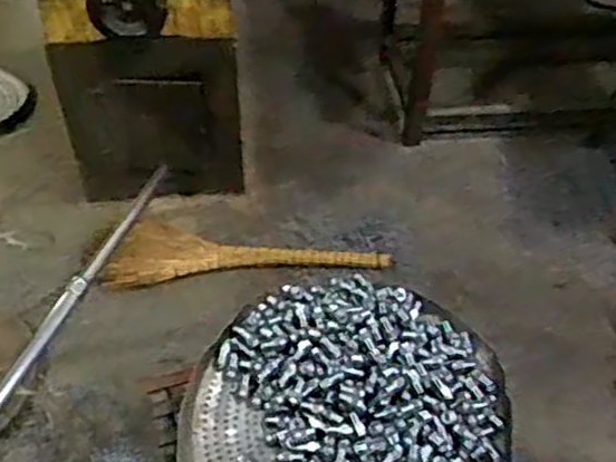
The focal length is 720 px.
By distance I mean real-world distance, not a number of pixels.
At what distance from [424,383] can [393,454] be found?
3.78 inches

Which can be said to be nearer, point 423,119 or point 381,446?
point 381,446

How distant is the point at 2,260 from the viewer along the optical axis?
1.95 m

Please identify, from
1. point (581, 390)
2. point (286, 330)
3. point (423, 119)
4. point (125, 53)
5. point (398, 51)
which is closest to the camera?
point (286, 330)

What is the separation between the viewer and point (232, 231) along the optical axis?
6.950 feet

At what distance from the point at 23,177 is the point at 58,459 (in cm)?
88.3

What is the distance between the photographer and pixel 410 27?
2.68 m

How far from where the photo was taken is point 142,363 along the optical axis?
5.913 ft

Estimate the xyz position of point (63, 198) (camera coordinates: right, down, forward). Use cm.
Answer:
(-70.9, -9.3, 211.8)

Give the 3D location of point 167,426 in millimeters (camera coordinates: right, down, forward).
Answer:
(-170, 238, 864)

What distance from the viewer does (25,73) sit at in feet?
8.42

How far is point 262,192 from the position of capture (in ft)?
7.38

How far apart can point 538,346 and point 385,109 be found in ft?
3.98

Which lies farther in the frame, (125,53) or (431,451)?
(125,53)

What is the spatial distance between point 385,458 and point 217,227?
1.42 m

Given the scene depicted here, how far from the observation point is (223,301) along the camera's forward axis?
1893mm

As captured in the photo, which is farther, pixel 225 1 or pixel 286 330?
pixel 225 1

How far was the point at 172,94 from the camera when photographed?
1912 mm

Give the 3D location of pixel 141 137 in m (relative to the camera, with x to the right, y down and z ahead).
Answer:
(-0.453, -0.252, 1.994)

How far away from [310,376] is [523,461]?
0.79 meters

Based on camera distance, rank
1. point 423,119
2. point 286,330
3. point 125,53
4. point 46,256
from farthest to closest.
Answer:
point 423,119 > point 46,256 > point 125,53 > point 286,330

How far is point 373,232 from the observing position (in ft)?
6.70

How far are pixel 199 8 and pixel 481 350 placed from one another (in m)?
1.12
